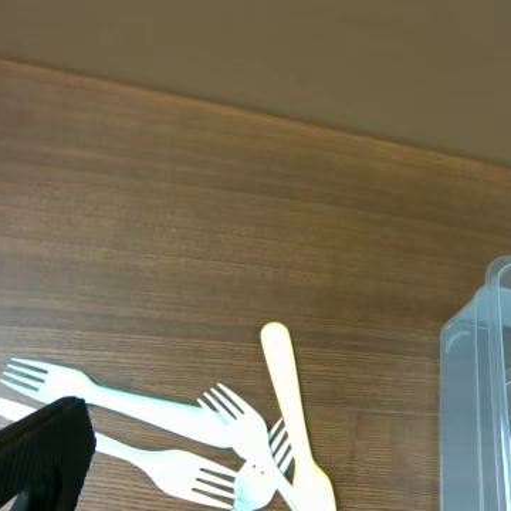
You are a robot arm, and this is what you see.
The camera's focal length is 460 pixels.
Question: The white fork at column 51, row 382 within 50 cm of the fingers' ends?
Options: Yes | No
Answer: Yes

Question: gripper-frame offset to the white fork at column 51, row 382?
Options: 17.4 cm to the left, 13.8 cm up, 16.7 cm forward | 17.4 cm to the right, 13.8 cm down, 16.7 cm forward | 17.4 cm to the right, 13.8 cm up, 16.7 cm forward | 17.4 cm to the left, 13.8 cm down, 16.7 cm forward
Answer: 17.4 cm to the left, 13.8 cm down, 16.7 cm forward

